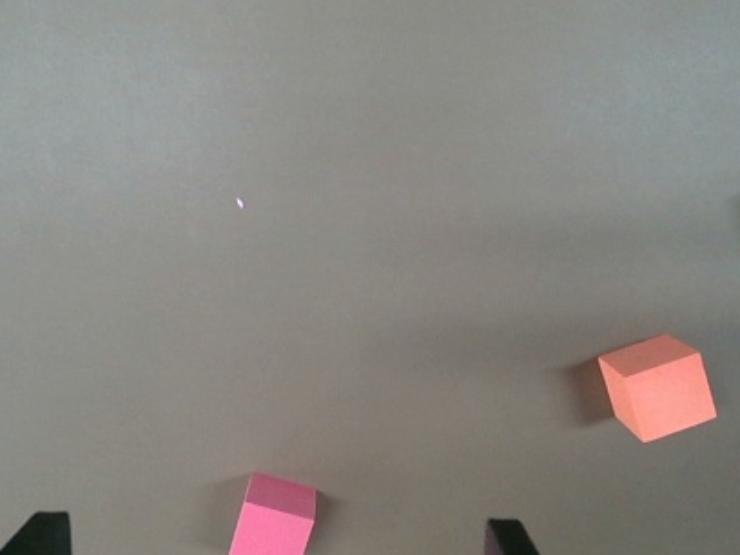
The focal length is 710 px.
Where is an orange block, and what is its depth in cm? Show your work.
Location: (655, 385)
Endpoints: (643, 341), (672, 433)
Size in pixels = sqrt((672 - 643)^2 + (433 - 341)^2) = 96 px
Real size: about 7.9 cm
Distance from the camera = focal length * real size / size in pixels = 710 * 7.9 / 96 = 58.4 cm
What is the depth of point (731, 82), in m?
0.575
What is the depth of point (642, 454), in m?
0.631
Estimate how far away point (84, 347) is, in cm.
60.9
